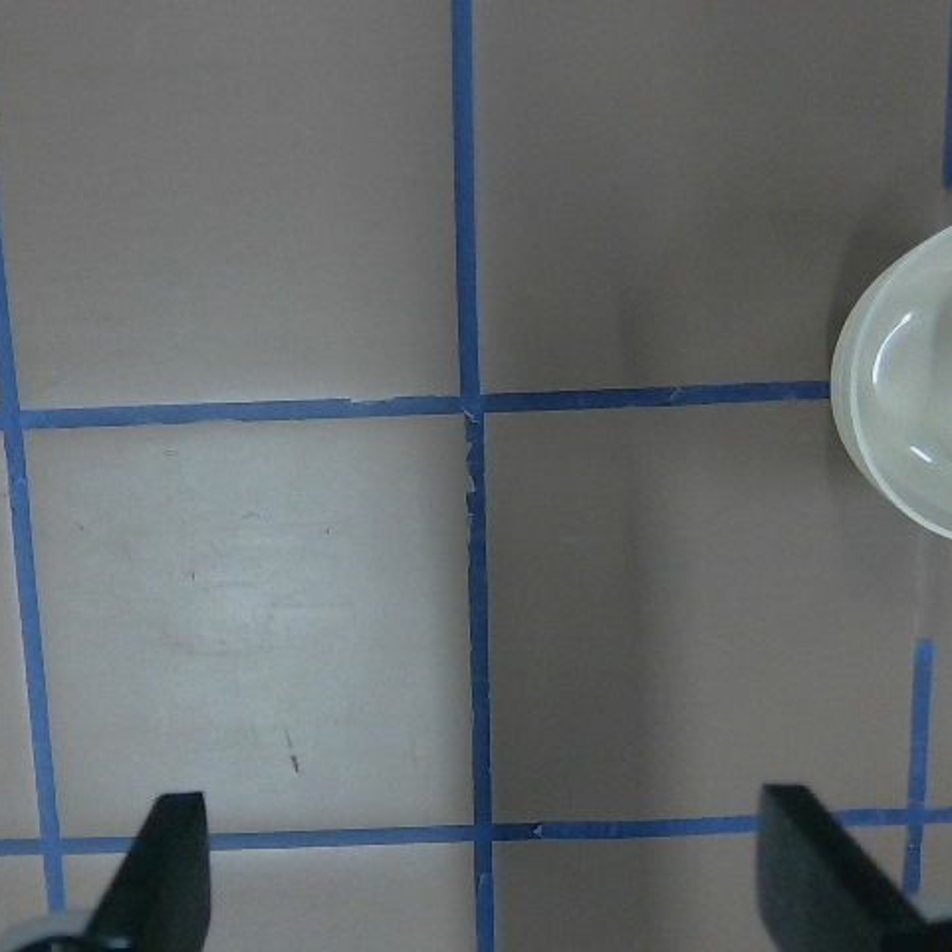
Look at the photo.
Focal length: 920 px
wrist-cam vertical offset from the tool axis to the bowl at (937, 346): up by 0.090 metres
TCP lateral offset to the bowl at (937, 346): right by 0.259 metres
gripper advance to level with the bowl at (937, 346): 0.327 metres
